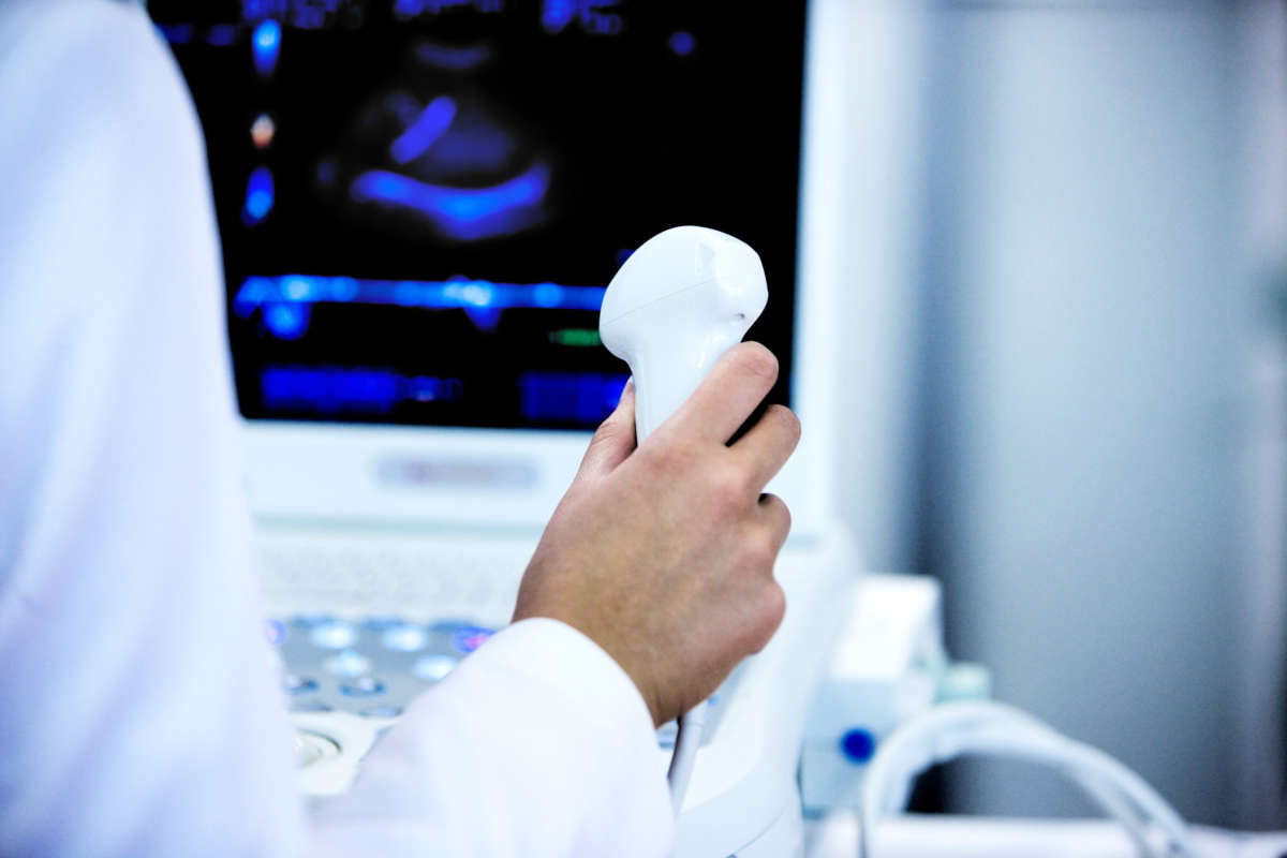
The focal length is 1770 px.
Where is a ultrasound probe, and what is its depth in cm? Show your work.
Pixel: (681, 350)
Edges: (676, 808), (681, 226)
Span in the image = sqrt((681 - 676)**2 + (808 - 226)**2) = 582 px
Real span ~ 22.0 cm
Depth = focal length * real span / span in the image = 1770 * 22.0 / 582 = 66.9 cm
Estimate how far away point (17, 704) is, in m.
0.502
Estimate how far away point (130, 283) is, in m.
0.503
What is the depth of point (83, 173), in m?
0.503
